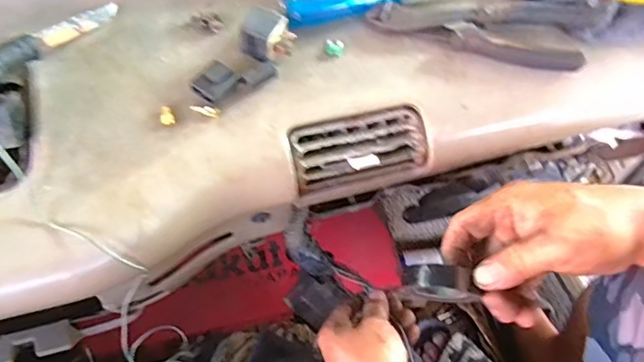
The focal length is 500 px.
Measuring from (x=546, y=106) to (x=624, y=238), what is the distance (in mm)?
125

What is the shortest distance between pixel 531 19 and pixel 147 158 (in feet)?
1.07

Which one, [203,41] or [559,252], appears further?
[203,41]

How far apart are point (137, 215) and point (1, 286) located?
0.09 meters

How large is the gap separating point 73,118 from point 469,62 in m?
0.31

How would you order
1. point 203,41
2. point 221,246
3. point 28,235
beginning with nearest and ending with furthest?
point 28,235 → point 203,41 → point 221,246

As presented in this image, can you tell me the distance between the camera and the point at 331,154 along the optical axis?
1.249ft

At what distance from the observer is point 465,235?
0.38m

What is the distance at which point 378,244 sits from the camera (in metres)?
0.82

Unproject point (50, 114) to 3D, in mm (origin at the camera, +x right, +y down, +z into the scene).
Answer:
(-200, -49, 365)

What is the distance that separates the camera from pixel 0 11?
0.41m

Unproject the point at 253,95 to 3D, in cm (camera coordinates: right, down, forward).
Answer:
(-5.2, -6.5, 38.1)

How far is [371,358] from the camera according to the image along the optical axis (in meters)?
0.44

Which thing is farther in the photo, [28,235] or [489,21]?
[489,21]

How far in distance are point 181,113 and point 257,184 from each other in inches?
3.10

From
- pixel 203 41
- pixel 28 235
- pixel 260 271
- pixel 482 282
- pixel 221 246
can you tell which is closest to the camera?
pixel 28 235

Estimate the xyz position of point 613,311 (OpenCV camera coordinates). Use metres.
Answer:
(0.278, 0.124, 0.483)

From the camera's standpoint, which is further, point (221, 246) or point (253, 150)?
point (221, 246)

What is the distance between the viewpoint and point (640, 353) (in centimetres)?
44.3

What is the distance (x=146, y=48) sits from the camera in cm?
40.0

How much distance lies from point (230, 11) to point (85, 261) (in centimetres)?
23.0

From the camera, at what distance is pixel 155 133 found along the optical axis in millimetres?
360

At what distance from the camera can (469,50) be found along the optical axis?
409 millimetres
